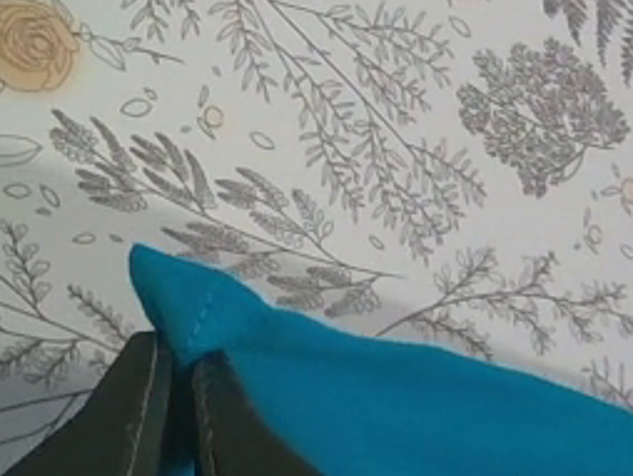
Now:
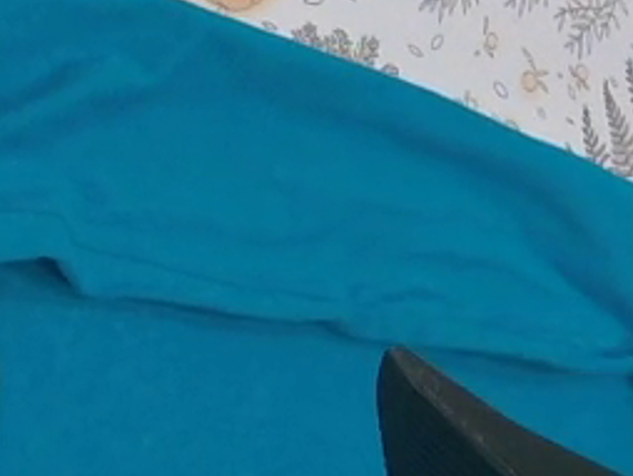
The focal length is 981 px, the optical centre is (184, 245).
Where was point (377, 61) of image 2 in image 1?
out of view
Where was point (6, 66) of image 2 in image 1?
out of view
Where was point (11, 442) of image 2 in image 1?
out of view
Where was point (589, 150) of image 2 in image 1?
out of view
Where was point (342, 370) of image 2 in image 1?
out of view
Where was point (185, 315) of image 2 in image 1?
out of view
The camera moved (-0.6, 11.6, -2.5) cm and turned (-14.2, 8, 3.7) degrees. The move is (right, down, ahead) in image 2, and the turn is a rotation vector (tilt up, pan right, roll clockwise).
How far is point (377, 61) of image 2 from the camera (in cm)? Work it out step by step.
In image 1: out of view, so can't triangulate
Depth ≈ 35.0 cm
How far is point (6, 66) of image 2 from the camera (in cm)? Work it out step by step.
In image 1: out of view, so can't triangulate
Depth ≈ 26.9 cm
